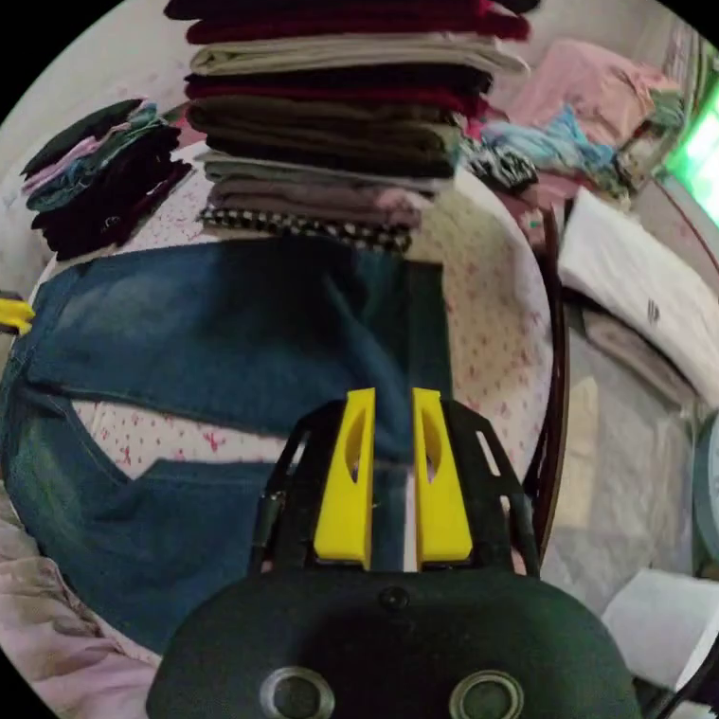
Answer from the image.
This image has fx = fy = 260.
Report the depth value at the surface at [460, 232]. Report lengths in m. 0.358 m
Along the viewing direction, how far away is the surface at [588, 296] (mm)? 215 mm
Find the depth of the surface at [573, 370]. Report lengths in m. 0.226 m
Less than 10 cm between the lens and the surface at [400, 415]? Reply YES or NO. NO
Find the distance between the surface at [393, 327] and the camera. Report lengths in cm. 27.1 cm
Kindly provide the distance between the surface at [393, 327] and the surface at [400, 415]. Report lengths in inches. 3.7 in
